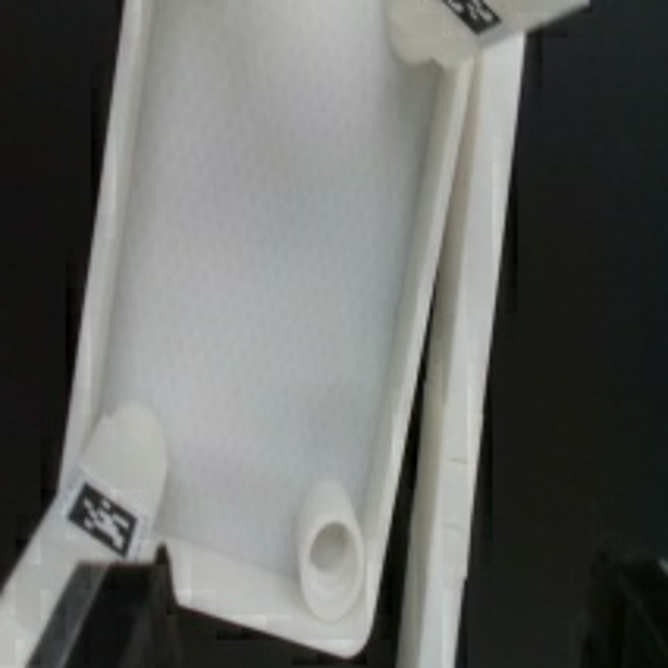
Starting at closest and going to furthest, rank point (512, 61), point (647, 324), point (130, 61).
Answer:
point (130, 61) < point (512, 61) < point (647, 324)

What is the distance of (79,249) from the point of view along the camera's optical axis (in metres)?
0.239

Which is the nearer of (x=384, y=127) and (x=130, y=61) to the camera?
(x=130, y=61)

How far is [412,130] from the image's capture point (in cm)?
25.8

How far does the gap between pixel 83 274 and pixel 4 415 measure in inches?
2.09

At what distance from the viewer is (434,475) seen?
256mm

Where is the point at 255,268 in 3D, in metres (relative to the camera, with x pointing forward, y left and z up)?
(0.252, 0.040, 0.019)

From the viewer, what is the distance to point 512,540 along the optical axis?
299 mm

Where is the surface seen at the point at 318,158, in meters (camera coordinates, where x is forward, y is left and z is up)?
(0.252, 0.008, 0.050)

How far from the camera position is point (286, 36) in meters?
0.243

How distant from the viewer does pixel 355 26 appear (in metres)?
0.248

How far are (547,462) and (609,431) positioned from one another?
0.142 ft

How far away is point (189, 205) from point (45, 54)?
7.2 cm

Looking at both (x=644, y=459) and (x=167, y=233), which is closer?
(x=167, y=233)

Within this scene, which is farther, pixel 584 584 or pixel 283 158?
pixel 584 584

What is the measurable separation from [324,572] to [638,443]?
0.206 metres

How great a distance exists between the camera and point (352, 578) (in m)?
0.251

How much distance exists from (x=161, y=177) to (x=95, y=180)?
0.030m

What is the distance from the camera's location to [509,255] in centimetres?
27.9

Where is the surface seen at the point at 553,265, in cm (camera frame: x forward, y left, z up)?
(28.4, -12.7, 2.2)

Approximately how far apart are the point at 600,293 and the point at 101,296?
0.272 meters

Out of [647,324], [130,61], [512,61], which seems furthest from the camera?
[647,324]

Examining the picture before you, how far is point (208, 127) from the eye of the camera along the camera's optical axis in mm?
241
